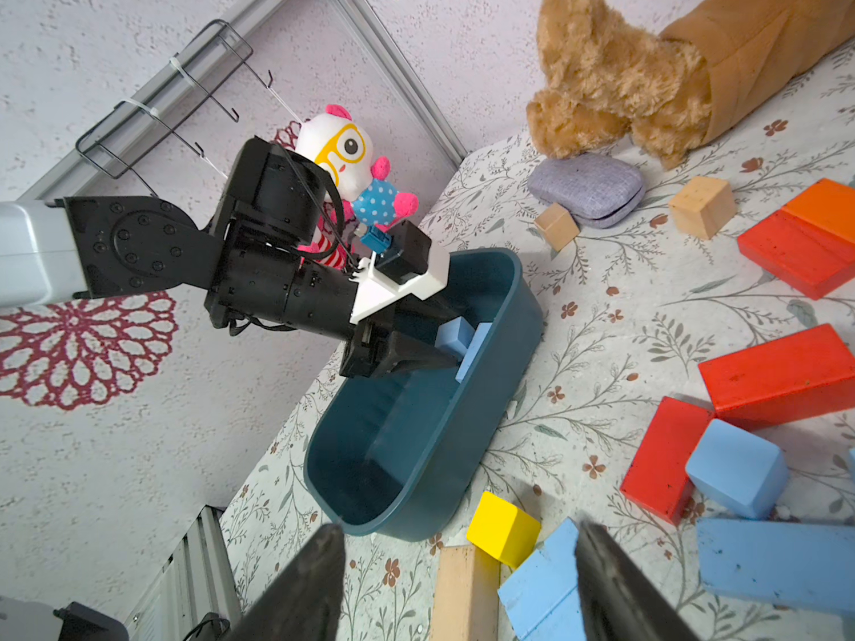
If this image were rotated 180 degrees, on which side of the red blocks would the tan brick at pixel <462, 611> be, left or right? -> Right.
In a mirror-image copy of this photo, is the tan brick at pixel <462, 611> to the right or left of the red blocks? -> Right.
